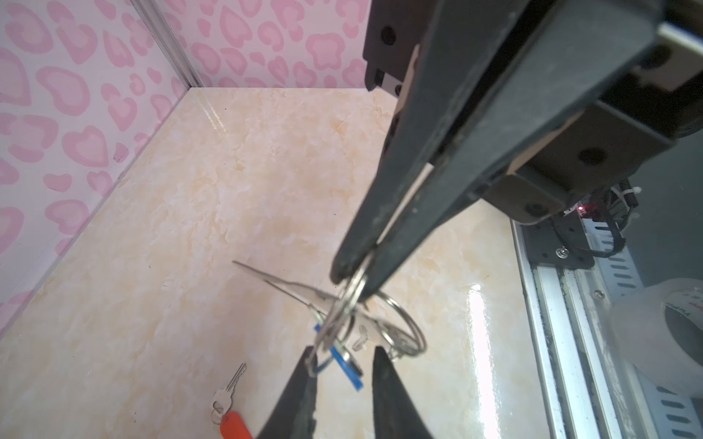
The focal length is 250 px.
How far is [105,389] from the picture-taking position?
1.002 feet

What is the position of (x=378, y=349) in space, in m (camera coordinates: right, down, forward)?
(0.013, 0.044, 0.088)

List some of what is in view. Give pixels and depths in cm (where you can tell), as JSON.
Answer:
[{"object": "tape roll", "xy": [662, 334]}, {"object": "blue-tagged key", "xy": [344, 365]}, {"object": "red-tagged key", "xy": [231, 421], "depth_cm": 27.2}]

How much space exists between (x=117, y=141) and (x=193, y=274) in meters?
0.36

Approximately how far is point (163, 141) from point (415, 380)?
24.85 inches

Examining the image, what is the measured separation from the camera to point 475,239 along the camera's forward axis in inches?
13.74

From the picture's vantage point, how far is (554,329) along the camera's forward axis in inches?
11.24

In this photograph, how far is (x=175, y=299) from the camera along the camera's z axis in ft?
1.16

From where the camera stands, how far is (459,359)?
281mm

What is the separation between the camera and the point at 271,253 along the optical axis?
374 millimetres

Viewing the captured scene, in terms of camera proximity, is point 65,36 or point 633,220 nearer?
point 633,220

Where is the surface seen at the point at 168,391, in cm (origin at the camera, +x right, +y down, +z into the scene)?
(-20.9, 19.4, 29.7)

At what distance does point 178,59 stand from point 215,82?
3.62 inches

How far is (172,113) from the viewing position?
58.7cm

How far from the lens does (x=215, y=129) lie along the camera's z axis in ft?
1.76

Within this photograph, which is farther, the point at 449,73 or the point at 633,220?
the point at 633,220

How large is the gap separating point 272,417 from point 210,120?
62.0 centimetres

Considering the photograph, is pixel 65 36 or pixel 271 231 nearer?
pixel 271 231
